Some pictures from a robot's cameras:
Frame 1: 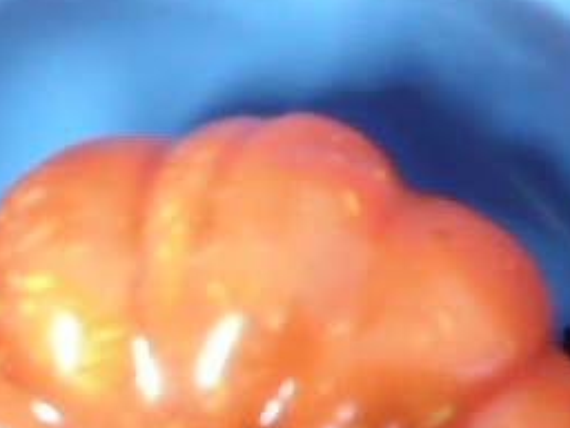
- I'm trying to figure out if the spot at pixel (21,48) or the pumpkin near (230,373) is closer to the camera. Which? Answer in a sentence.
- Weighing the spot at pixel (21,48) against the pumpkin near (230,373) for camera distance, the nearer is the pumpkin near (230,373).
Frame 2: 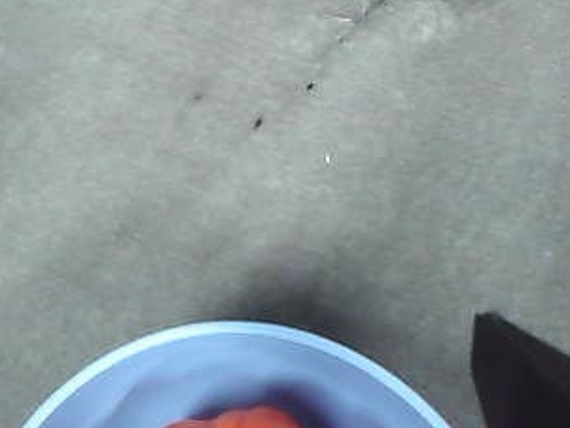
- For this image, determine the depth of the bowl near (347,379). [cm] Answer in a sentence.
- Along the camera's viewing axis, the bowl near (347,379) is 23 centimetres out.
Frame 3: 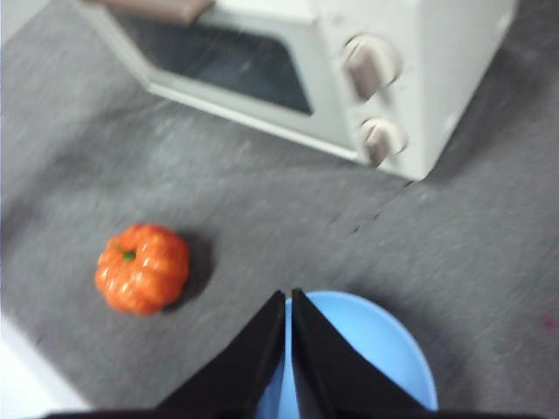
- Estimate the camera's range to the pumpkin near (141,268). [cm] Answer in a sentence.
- In camera coordinates, the pumpkin near (141,268) has a depth of 34 centimetres.
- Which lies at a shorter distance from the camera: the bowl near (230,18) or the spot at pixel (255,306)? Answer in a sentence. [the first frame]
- Between the bowl near (230,18) and the spot at pixel (255,306), the one more in the foreground is the spot at pixel (255,306).
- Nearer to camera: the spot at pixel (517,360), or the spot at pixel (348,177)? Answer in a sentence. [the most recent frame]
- From the camera's viewpoint, the closer of the spot at pixel (517,360) and the spot at pixel (348,177) is the spot at pixel (517,360).
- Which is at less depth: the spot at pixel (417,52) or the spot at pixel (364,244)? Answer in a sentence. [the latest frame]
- Of the spot at pixel (417,52) and the spot at pixel (364,244), the one in front from the camera's view is the spot at pixel (417,52).
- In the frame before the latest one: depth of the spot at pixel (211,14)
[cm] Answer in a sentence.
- The spot at pixel (211,14) has a depth from the camera of 30 centimetres.
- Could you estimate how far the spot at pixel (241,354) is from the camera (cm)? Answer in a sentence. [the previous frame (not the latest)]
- The spot at pixel (241,354) is at a depth of 24 centimetres.
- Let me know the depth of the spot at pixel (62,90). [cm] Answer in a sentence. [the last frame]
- The spot at pixel (62,90) appears at a camera distance of 60 centimetres.
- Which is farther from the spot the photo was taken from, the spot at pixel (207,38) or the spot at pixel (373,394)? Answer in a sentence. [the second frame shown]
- Between the spot at pixel (207,38) and the spot at pixel (373,394), the object deeper in the scene is the spot at pixel (207,38).
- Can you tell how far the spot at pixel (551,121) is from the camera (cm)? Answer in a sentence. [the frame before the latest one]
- From where the picture was taken, the spot at pixel (551,121) is about 30 centimetres away.
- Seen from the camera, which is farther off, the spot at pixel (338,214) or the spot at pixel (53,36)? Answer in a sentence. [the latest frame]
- Measured from the camera, the farther of the spot at pixel (338,214) and the spot at pixel (53,36) is the spot at pixel (53,36).
